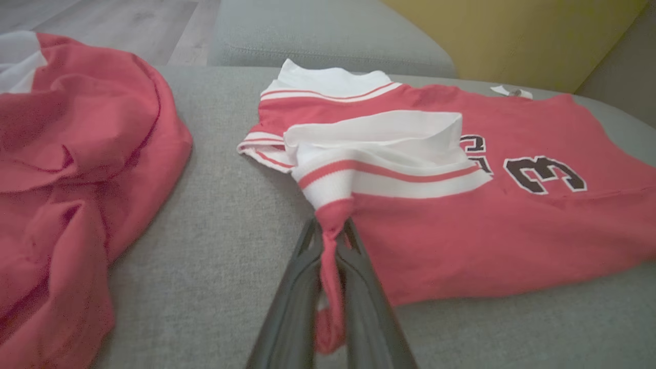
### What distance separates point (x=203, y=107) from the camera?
224 mm

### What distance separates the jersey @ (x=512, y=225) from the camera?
144 mm

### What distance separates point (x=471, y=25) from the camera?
583 mm

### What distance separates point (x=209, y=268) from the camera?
130 mm

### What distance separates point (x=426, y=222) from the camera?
131 mm

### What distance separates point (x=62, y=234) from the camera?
86 mm

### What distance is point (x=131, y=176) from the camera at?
139 mm

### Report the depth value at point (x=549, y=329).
137 mm

